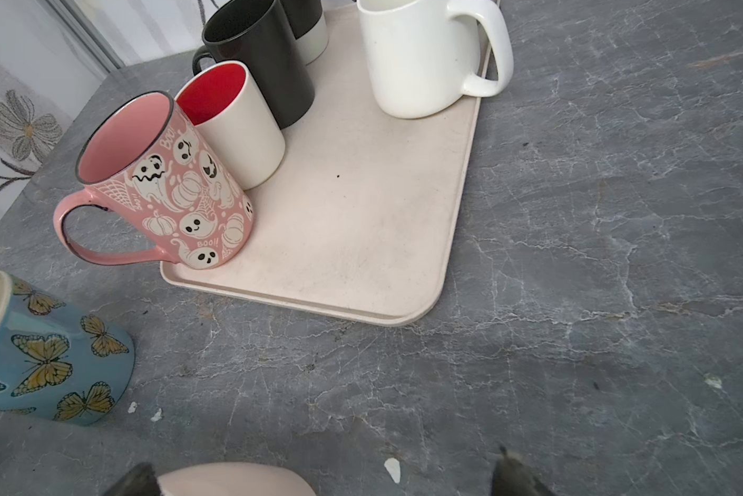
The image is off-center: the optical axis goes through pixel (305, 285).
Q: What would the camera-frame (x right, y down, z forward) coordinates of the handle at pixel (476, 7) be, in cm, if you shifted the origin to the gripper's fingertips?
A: (10.5, -22.4, 14.9)
